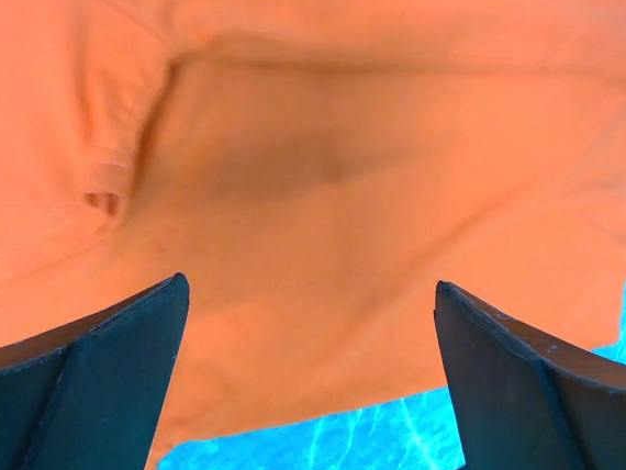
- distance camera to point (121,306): 115mm.
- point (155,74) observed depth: 196mm.
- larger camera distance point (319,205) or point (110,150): Point (319,205).
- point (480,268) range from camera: 301mm.
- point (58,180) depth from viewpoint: 195mm.
